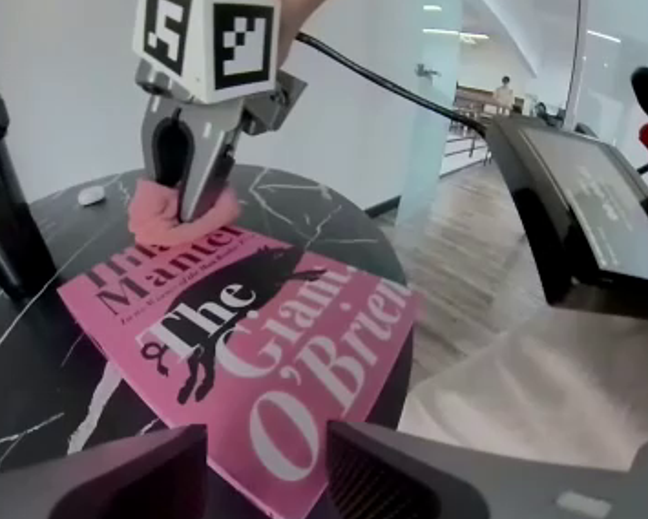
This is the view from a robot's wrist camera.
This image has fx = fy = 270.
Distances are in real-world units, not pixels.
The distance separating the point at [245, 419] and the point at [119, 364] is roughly 3in.
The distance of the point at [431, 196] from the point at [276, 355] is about 87in.
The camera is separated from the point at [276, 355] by 5in.
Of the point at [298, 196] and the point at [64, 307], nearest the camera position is the point at [64, 307].
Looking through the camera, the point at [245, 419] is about 4in away.
